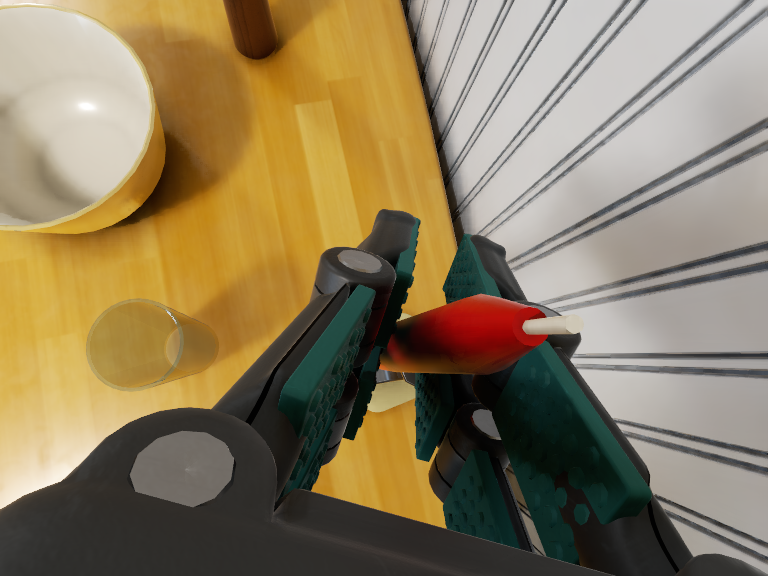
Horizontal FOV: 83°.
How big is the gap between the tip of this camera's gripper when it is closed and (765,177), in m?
0.18

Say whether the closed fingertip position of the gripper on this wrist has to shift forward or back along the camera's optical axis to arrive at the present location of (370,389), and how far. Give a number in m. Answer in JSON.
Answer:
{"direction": "back", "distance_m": 0.023}

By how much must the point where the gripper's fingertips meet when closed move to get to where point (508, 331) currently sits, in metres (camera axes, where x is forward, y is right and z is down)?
(-0.084, 0.003, -0.005)

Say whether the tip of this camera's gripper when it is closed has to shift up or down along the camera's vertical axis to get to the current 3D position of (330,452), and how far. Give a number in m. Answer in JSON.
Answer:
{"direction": "down", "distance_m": 0.030}

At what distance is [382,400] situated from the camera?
503 millimetres

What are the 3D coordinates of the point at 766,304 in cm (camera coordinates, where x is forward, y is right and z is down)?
(20.1, 17.7, 0.8)

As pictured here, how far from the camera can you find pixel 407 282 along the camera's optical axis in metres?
0.09

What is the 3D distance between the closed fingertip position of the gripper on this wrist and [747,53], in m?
0.19

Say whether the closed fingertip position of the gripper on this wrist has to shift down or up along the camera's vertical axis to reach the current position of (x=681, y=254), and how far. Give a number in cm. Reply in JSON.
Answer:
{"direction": "up", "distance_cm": 2.8}

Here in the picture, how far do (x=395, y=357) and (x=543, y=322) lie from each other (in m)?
0.07

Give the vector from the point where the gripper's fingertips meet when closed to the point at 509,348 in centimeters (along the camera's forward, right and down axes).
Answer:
(-8.2, 0.4, -0.3)

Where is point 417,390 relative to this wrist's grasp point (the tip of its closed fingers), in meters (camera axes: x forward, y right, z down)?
(0.004, 0.001, 0.022)

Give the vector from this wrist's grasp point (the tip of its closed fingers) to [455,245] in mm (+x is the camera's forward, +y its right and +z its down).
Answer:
(418, 81, -63)

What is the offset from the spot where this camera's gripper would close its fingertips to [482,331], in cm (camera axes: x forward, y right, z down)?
(-7.9, 0.2, -0.4)

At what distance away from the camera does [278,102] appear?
0.55 meters

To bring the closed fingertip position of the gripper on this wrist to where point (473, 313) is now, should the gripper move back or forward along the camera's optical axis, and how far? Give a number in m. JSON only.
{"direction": "back", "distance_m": 0.075}

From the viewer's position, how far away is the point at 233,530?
0.03 meters

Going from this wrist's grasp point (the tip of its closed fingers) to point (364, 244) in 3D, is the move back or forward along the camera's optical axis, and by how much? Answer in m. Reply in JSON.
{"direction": "back", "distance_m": 0.021}
